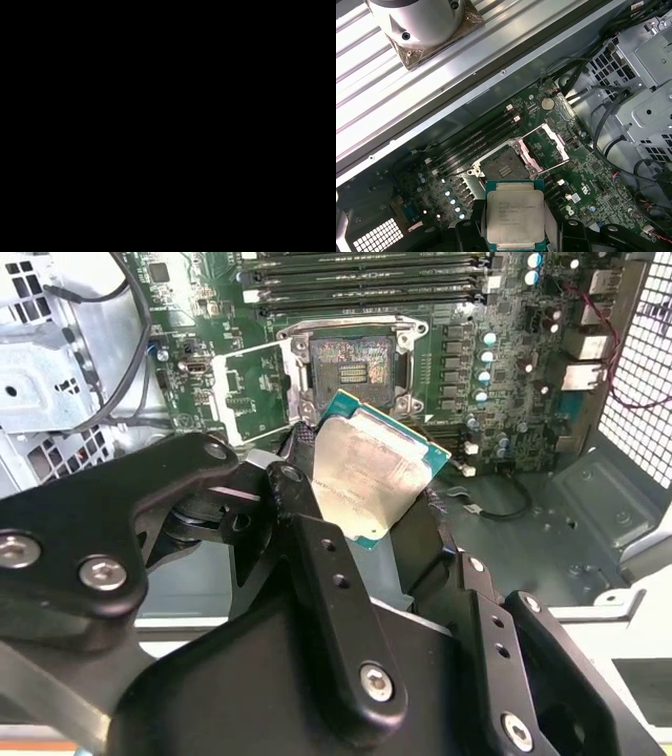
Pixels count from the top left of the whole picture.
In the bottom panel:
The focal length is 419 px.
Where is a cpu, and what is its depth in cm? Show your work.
Location: (368, 477)
Opposite edges: (314, 444), (412, 502)
Apparent size = √((412 - 314)² + (502 - 444)²) = 114 px
Real size ≈ 4.0 cm
Depth = focal length · real size / apparent size = 419 · 4.0 / 114 = 14.7 cm
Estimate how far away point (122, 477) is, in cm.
8.0
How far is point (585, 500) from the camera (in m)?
0.261
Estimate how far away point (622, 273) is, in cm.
24.3
